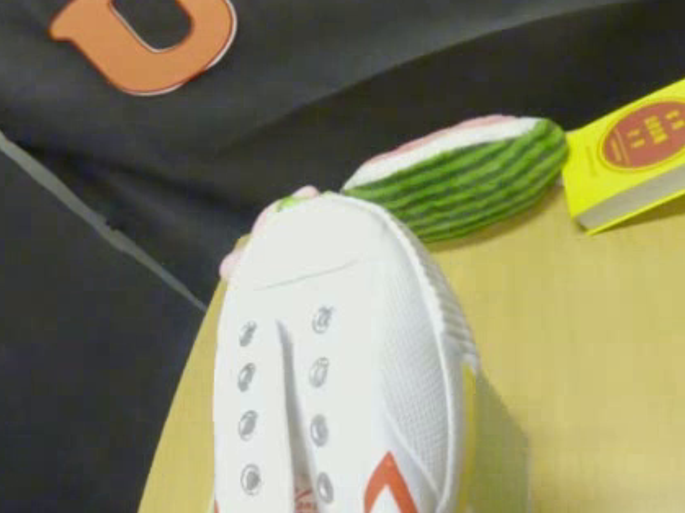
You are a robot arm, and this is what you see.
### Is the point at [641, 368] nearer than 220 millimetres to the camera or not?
no

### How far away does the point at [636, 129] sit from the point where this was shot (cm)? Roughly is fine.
approx. 55 centimetres

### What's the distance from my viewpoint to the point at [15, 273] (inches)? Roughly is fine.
approx. 37 inches

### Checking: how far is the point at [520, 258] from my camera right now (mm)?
approx. 602 millimetres

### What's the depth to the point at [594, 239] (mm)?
approx. 565 millimetres

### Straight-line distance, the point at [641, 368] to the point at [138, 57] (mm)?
approx. 899 millimetres

